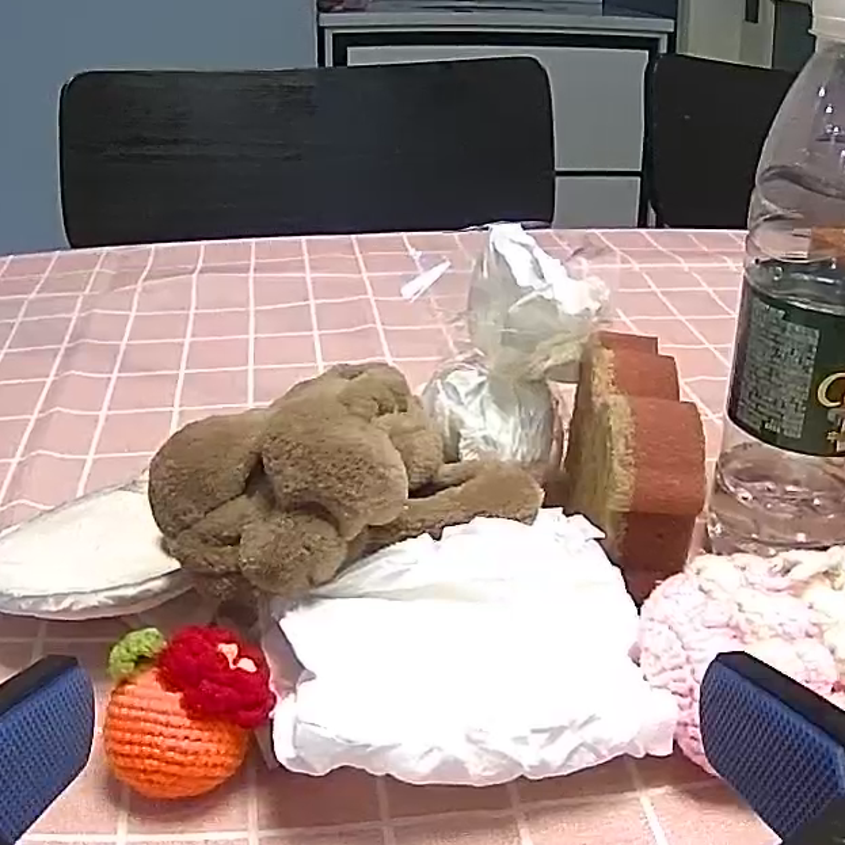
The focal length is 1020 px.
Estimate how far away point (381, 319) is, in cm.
59.8
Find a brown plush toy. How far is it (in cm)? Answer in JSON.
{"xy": [266, 501], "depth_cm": 28.0}
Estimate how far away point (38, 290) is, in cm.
65.1
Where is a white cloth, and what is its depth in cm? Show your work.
Position in the image: (476, 654)
Endpoints: (274, 678), (636, 632)
Apparent span = √((636 − 274)² + (678 − 632)²) = 365 px
True span ≈ 10.6 cm
Depth = focal length × true span ÷ apparent span = 1020 × 10.6 ÷ 365 = 29.6 cm
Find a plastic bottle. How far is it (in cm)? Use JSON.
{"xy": [838, 189], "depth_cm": 29.6}
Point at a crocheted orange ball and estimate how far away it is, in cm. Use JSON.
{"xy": [168, 752], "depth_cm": 25.8}
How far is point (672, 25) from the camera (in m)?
1.992
